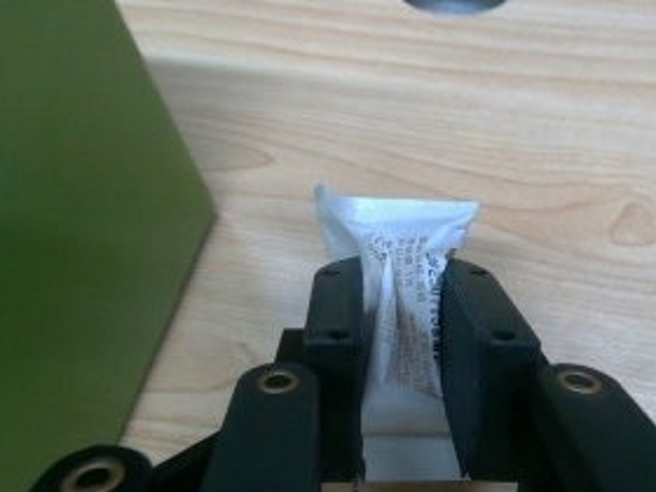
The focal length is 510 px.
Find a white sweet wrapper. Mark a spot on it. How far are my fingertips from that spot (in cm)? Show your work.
Where the fingertips would meet: pixel (388, 310), depth ≈ 11.2 cm
White sweet wrapper: pixel (401, 233), depth ≈ 9.5 cm
Ahead = object depth - fingertip depth = 9.5 - 11.2 = -1.7 cm
Right of the fingertips ≈ 0.1 cm
Down from the fingertips ≈ -1.5 cm
Distance = √(ahead² + right² + down²) = √((-1.7)² + 0.1² + (-1.5)²) = 2.3 cm
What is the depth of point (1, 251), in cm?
7.7
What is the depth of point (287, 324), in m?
0.13
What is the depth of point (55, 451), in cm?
9.6
